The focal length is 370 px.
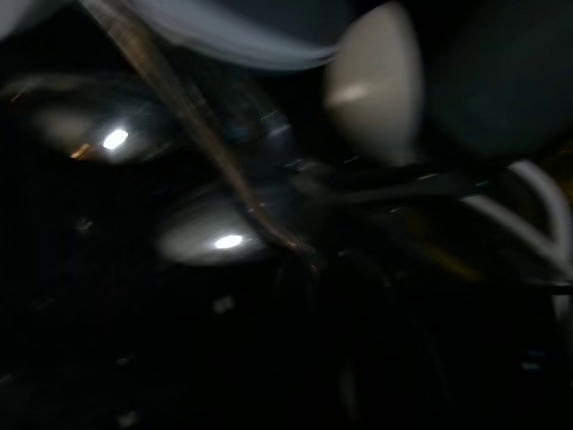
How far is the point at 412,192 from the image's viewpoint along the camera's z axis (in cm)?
13.3

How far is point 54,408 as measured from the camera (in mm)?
74

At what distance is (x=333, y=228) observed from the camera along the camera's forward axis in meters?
0.102

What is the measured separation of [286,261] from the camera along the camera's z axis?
0.089m

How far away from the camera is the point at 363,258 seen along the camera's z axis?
93 mm

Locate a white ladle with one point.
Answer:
(377, 81)
